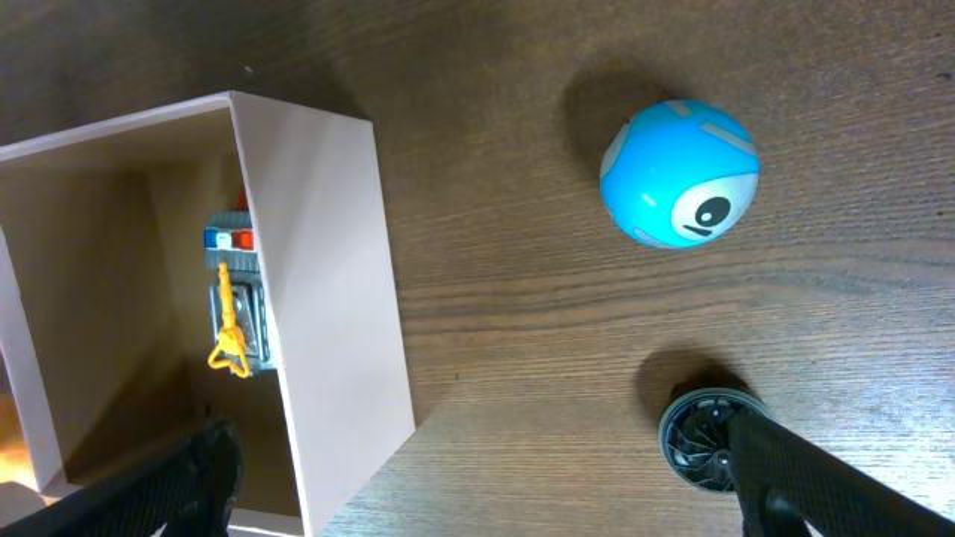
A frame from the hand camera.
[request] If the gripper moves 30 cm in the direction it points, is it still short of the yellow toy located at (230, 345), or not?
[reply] No
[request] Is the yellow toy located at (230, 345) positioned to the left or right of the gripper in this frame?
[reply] Left for the yellow toy located at (230, 345).
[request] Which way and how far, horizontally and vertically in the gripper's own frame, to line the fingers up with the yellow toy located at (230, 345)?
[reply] You'd move 11.8 cm to the left and 6.0 cm down.
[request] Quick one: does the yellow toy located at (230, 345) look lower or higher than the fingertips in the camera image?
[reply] The yellow toy located at (230, 345) is higher in the camera image.
